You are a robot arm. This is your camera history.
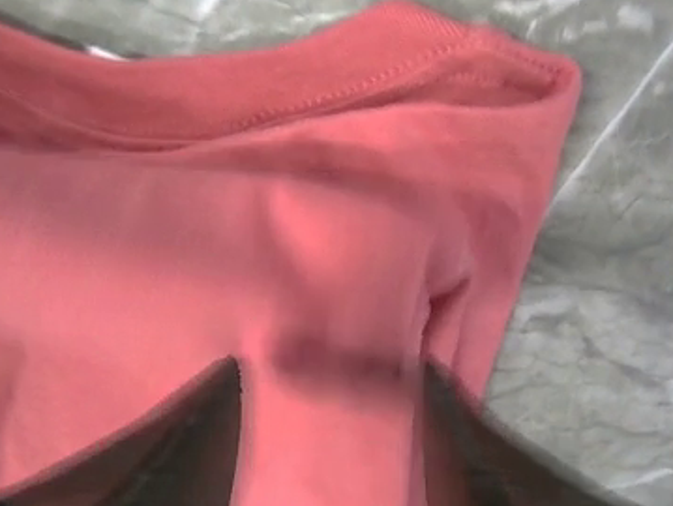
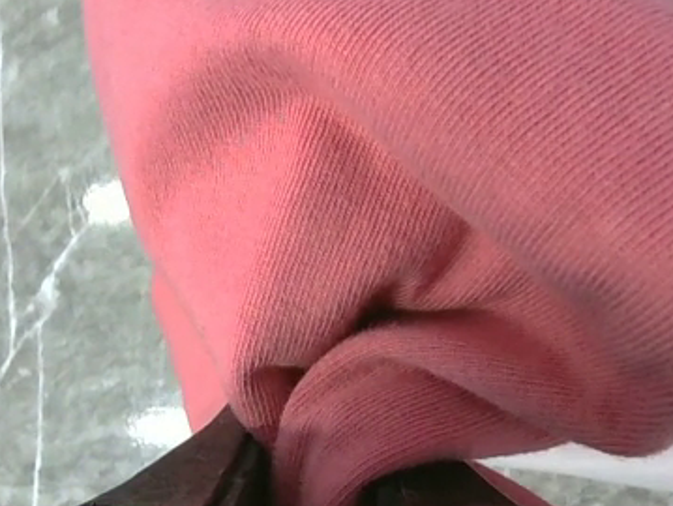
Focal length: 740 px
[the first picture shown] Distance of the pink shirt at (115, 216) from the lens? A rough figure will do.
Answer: About 21 centimetres
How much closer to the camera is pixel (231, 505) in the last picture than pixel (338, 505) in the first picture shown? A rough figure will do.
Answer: 14 centimetres
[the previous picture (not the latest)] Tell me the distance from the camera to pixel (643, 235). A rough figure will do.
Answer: About 20 centimetres
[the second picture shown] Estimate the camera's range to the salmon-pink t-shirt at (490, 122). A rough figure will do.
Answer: About 8 centimetres
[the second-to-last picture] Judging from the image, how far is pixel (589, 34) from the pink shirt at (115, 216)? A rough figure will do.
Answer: About 14 centimetres
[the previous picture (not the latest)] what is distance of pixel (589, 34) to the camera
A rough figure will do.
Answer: About 19 centimetres
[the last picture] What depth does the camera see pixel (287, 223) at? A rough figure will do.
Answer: About 10 centimetres
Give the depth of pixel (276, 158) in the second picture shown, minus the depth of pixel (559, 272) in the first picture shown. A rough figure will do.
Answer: -11 centimetres
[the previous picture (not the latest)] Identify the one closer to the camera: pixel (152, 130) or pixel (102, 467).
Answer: Pixel (102, 467)
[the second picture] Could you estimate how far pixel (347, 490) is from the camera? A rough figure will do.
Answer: About 9 centimetres
